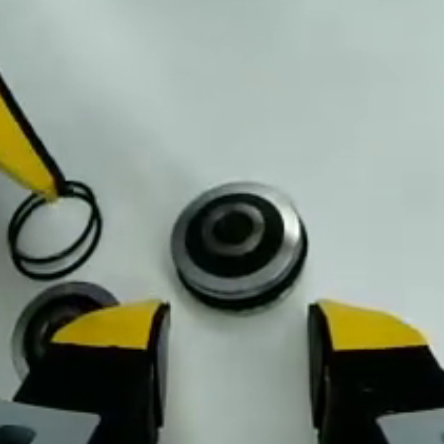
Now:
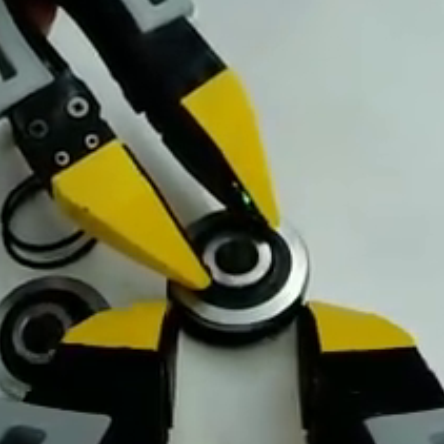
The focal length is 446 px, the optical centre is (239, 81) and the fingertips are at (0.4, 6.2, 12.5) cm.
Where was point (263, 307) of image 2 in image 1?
[262, 272]
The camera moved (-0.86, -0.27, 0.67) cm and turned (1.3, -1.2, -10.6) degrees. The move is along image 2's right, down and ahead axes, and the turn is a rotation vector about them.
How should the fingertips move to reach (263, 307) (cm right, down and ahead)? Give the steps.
Same point in image 1: (262, 272)
Lens distortion: too large to triangulate
Depth by eye ≈ 10.8 cm
Right of the camera ≈ 0.6 cm
Down from the camera ≈ 6.0 cm
From the fingertips = (right, down, depth) − fingertips = (0.6, 6.0, 10.8) − (0.4, 6.2, 12.5) = (0.2, -0.2, -1.7) cm
Would the fingertips close on that exact spot? yes
